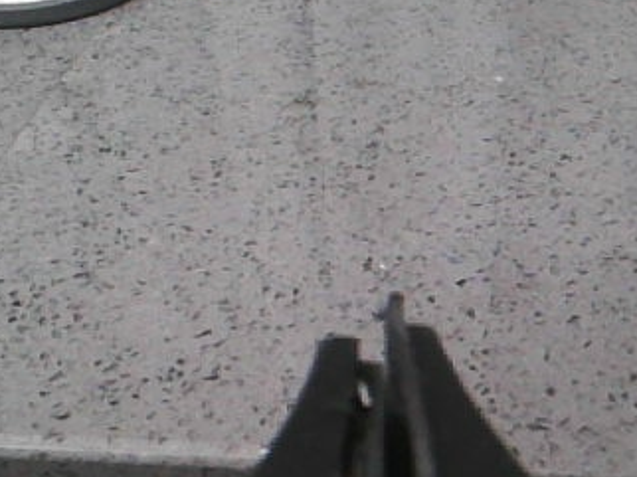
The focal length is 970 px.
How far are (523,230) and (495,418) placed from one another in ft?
0.215

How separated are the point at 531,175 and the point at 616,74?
72mm

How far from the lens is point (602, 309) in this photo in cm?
22.6

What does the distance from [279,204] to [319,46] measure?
0.332 feet

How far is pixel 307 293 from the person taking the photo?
0.774ft

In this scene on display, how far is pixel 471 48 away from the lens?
0.341 m

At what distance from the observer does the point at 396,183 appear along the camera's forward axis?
0.894 feet

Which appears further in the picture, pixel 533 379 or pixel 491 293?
pixel 491 293

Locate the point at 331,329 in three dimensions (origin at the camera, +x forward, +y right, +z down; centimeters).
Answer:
(22.5, 0.3, 2.1)

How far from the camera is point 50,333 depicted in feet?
0.751

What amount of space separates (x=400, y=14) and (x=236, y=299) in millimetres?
173

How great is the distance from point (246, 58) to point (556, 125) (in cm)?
11.2

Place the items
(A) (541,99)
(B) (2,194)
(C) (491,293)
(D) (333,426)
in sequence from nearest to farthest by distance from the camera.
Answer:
1. (D) (333,426)
2. (C) (491,293)
3. (B) (2,194)
4. (A) (541,99)

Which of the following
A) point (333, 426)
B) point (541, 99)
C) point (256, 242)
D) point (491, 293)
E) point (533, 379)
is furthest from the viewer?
point (541, 99)

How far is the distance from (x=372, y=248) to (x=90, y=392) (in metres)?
0.077

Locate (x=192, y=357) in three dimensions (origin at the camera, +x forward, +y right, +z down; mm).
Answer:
(220, -28, 26)

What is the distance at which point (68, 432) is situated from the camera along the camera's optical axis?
206mm

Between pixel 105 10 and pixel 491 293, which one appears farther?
pixel 105 10

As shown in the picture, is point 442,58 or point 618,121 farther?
point 442,58

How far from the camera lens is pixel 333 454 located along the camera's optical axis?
88mm

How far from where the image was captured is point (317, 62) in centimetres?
33.6

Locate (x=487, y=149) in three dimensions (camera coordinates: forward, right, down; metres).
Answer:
(0.285, 0.050, -0.026)

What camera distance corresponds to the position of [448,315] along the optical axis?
22.7cm
